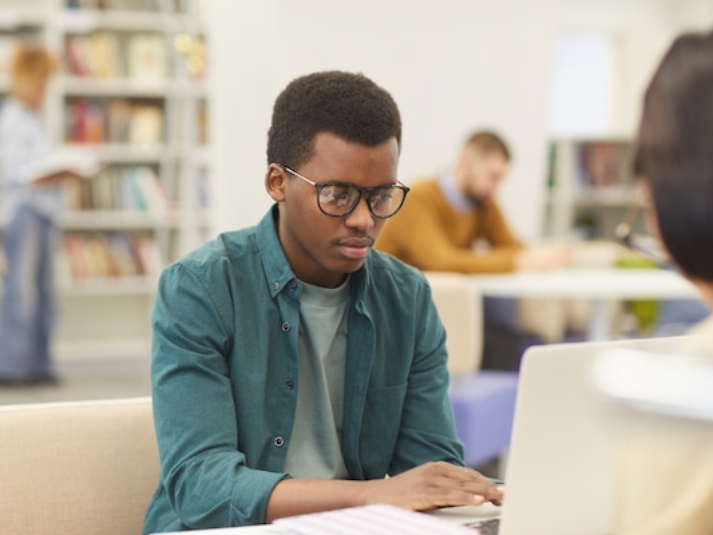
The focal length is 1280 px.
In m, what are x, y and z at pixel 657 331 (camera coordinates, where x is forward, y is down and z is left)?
(5.68, 0.28, -1.33)

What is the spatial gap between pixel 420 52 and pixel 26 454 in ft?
14.6

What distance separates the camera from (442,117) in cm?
607

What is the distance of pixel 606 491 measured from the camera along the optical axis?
53.7 inches

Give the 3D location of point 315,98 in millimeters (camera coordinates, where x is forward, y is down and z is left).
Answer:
(1777, -235, 58)

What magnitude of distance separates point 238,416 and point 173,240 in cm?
606

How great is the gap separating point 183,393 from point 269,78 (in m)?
3.70

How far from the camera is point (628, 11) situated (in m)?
9.69

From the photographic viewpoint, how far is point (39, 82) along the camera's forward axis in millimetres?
6357

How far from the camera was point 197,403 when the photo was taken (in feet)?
5.23

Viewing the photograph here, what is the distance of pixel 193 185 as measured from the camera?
23.3 ft

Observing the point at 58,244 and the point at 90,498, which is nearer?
the point at 90,498

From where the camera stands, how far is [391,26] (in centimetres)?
582

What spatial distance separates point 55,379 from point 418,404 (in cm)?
503

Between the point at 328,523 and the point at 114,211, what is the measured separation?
6193mm

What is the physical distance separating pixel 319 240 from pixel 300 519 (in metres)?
0.50

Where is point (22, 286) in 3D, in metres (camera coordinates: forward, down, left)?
(6.42, 0.10, 1.69)

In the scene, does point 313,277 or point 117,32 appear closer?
point 313,277

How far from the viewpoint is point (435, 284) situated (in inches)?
144

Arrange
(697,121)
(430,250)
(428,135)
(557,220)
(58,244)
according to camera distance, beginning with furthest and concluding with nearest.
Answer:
(557,220), (58,244), (428,135), (430,250), (697,121)

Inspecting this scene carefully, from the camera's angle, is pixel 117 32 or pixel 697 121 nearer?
pixel 697 121

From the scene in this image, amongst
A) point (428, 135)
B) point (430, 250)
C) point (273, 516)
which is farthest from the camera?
point (428, 135)

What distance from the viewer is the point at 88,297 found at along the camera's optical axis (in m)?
7.60
